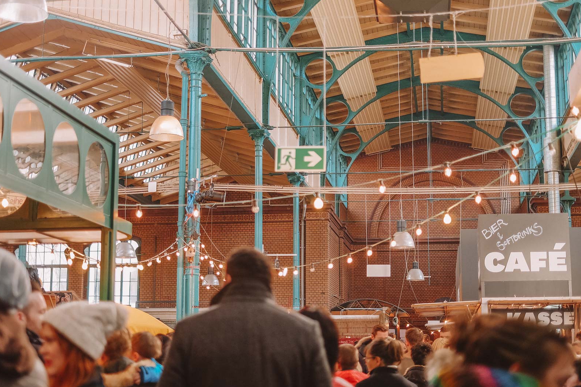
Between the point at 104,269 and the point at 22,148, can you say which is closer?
the point at 22,148

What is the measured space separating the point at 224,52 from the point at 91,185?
28.3 feet

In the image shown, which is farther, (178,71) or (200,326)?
(178,71)

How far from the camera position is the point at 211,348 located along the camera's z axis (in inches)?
97.2

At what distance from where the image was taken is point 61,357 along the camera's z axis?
2.42m

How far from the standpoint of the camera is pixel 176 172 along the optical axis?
77.5 ft

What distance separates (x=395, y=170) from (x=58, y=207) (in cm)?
2498

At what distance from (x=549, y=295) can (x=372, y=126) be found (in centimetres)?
1577

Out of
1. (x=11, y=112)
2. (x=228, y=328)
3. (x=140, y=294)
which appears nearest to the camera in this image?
(x=228, y=328)

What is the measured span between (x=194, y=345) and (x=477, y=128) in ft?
75.2

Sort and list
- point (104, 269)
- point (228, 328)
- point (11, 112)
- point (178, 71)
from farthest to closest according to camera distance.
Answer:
point (178, 71) > point (104, 269) > point (11, 112) > point (228, 328)

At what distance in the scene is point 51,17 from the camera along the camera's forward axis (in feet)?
41.9

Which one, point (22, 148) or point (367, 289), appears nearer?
point (22, 148)

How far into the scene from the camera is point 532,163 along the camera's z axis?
79.3ft

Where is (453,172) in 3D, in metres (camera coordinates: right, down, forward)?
(6.70, -0.86, 28.69)

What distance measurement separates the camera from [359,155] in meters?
29.5

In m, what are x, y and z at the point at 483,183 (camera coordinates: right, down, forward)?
(7.89, -0.40, 28.46)

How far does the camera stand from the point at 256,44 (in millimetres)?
17065

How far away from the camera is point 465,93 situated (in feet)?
80.2

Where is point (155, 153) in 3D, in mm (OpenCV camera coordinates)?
(-4211, -1242, 21648)

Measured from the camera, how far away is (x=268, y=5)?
17.8 metres

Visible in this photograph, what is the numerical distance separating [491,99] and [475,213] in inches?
325

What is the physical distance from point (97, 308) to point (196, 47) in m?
10.1
